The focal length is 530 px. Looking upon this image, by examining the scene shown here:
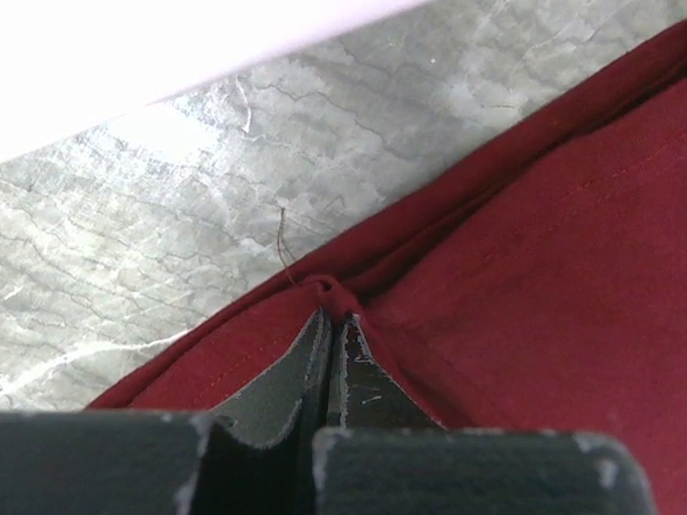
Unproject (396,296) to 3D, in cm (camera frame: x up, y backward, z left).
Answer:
(-1.1, -15.5, -1.6)

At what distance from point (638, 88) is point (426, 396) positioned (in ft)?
0.37

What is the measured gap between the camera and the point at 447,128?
138mm

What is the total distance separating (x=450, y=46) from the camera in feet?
0.42

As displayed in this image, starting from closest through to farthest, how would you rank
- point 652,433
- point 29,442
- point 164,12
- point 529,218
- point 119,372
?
point 29,442 < point 164,12 < point 529,218 < point 119,372 < point 652,433

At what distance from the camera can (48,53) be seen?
0.12m

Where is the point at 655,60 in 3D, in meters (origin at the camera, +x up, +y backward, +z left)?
(0.050, -0.132, -0.079)

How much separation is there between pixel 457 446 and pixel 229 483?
0.02 m

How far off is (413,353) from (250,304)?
54 millimetres

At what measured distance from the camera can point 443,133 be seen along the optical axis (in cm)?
13.9

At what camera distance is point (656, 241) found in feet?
0.50

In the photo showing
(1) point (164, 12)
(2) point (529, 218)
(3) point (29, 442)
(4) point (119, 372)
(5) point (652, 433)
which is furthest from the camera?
(5) point (652, 433)

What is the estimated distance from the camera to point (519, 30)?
127 mm

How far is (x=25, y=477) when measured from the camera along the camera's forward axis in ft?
0.10

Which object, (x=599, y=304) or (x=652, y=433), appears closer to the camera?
(x=599, y=304)

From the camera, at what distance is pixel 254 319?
6.16 inches

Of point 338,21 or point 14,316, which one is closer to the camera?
point 338,21

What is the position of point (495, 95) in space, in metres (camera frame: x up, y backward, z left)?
(0.041, -0.135, -0.039)

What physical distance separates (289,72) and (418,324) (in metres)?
0.08

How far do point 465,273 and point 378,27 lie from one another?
7.0cm

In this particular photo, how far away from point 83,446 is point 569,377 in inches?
6.97

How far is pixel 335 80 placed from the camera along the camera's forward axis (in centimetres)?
13.1
